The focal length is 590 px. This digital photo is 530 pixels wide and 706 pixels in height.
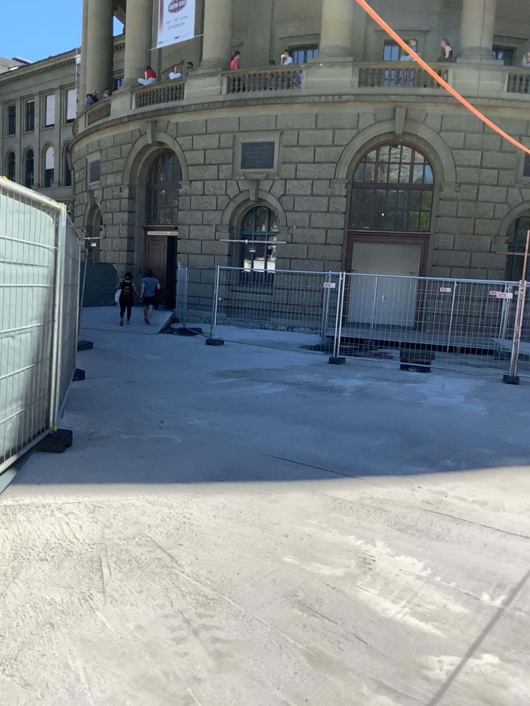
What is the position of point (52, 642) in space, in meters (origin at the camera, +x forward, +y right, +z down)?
(2.30, -0.84, 1.15)

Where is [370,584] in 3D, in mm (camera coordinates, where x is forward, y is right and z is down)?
(2975, 526, 1187)

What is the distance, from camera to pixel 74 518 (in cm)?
347

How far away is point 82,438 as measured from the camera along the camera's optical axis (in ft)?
15.8

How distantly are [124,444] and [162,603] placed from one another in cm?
231

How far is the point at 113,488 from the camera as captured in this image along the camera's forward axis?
4051mm

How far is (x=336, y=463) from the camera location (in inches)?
194

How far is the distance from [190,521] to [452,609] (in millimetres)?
1576

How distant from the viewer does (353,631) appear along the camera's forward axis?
8.40 feet

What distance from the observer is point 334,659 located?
2365 mm

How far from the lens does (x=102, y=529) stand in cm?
336

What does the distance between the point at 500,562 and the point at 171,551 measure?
73.1 inches

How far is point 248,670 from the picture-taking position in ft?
7.40

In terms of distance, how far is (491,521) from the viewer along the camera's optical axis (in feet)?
12.9

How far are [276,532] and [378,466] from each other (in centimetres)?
166

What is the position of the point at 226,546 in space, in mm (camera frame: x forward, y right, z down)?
(3277, -222, 1092)
